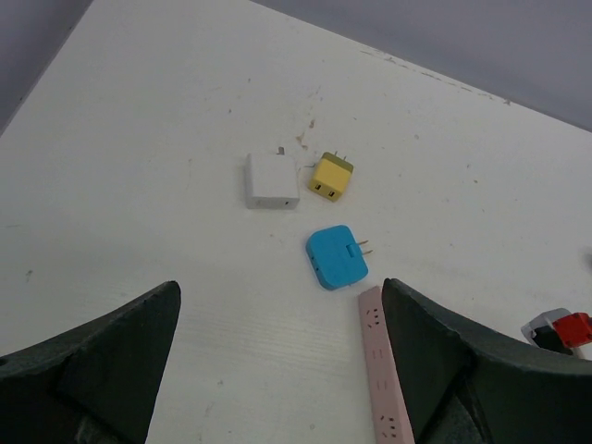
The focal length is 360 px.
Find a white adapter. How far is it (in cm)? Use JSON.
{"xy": [270, 173], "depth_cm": 39.4}
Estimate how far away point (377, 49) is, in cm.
62.2
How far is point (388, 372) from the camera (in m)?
0.35
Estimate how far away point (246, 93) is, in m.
0.46
